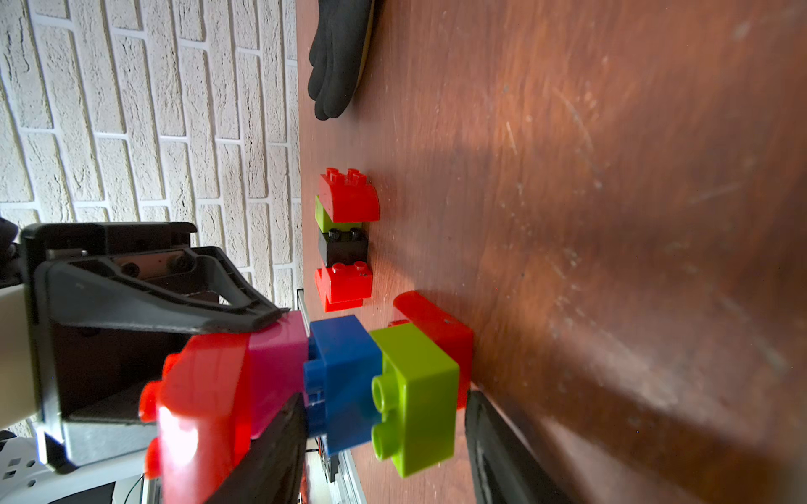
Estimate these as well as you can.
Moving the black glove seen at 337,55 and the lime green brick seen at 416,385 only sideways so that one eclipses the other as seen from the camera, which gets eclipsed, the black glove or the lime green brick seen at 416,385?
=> the black glove
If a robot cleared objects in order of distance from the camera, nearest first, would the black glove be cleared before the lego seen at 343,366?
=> no
